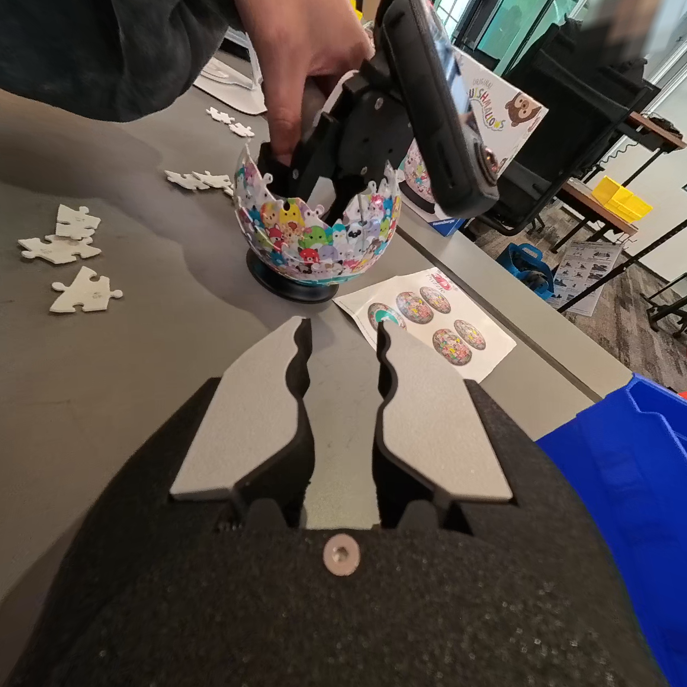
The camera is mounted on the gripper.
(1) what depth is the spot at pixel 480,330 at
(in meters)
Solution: 0.370 meters.
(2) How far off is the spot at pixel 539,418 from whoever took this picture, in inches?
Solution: 12.2 inches.
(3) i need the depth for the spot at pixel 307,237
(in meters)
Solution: 0.200 meters.
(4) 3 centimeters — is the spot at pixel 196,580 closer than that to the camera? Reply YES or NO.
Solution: NO.
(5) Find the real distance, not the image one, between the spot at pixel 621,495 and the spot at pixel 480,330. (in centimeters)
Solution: 21.3 centimeters.
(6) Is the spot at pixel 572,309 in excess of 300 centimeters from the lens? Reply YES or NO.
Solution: NO.
